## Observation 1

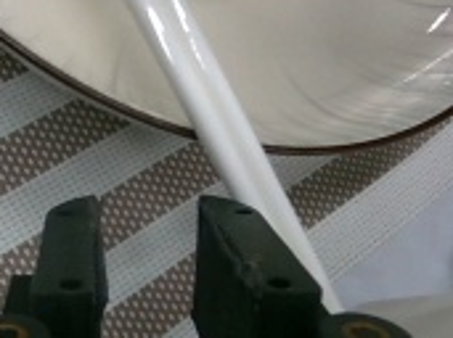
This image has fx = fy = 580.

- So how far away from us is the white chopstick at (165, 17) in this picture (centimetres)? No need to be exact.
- roughly 11 cm
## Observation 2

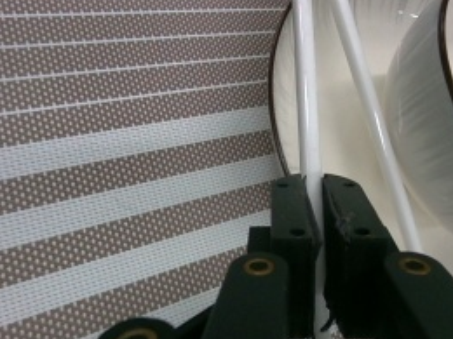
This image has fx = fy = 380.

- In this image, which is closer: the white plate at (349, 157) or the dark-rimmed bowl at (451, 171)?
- the dark-rimmed bowl
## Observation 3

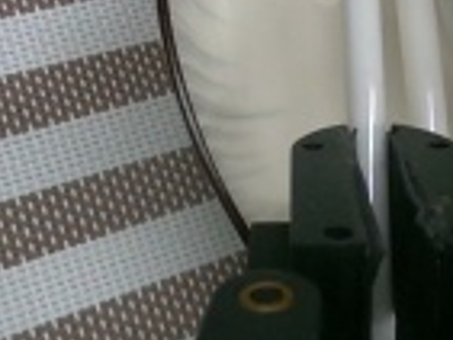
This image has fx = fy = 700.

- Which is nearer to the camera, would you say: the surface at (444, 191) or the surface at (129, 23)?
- the surface at (444, 191)
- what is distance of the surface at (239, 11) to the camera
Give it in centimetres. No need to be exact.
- roughly 13 cm
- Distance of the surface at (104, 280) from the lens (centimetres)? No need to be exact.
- roughly 13 cm
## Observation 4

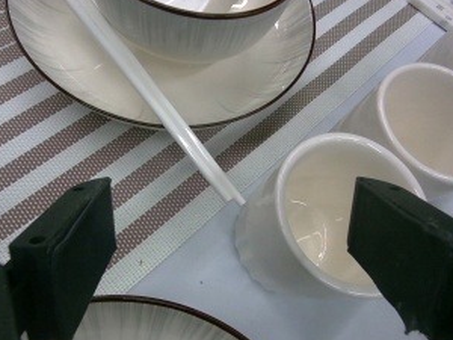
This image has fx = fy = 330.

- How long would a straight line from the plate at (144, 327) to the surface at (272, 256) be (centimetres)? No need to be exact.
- roughly 6 cm
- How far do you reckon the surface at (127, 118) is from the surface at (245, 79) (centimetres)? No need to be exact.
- roughly 9 cm
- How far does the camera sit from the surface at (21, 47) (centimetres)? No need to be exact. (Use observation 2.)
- roughly 15 cm
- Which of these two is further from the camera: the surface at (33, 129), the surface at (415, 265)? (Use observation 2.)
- the surface at (33, 129)
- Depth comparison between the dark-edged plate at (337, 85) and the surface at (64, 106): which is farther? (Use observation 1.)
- the dark-edged plate at (337, 85)
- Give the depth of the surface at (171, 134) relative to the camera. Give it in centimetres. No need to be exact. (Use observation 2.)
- roughly 15 cm
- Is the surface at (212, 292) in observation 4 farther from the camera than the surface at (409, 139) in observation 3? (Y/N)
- Y
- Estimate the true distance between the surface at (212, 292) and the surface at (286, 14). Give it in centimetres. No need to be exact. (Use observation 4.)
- roughly 19 cm
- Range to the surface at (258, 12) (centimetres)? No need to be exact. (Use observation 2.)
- roughly 19 cm
